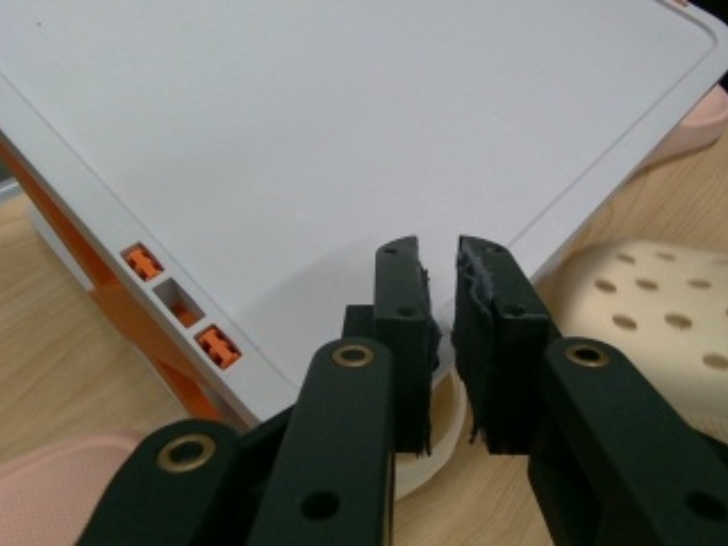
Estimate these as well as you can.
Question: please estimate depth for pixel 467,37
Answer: 18.7cm

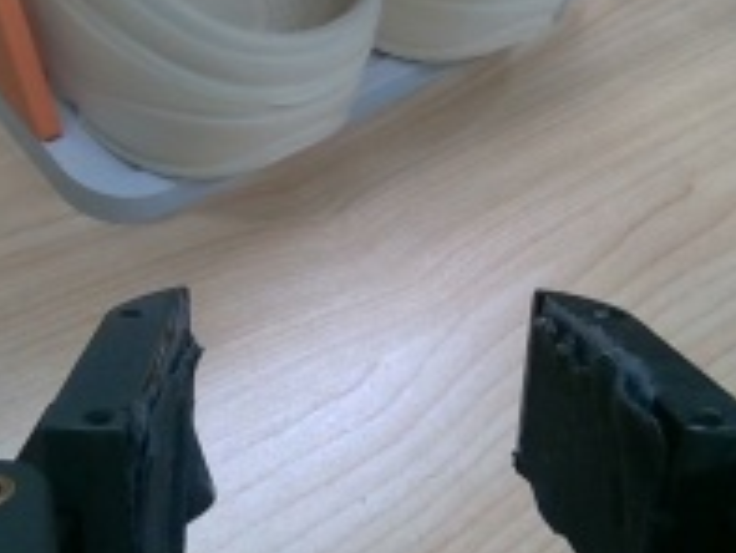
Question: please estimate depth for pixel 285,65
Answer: 20.7cm

